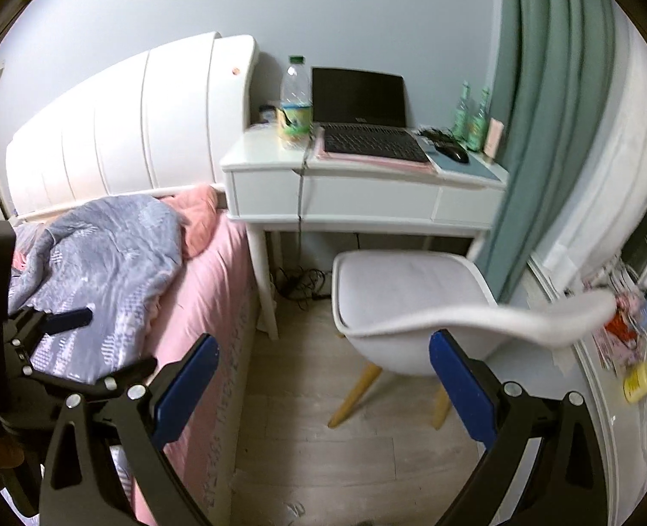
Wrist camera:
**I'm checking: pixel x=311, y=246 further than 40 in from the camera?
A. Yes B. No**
A.

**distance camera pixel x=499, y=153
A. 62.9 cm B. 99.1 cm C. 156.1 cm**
A.

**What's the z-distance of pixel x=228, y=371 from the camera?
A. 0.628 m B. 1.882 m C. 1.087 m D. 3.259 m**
A.

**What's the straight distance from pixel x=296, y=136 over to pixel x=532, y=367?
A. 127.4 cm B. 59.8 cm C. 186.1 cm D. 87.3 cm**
D.

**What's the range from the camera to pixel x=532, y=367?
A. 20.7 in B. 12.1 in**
A.

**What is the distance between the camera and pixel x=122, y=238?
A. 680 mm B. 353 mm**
A.

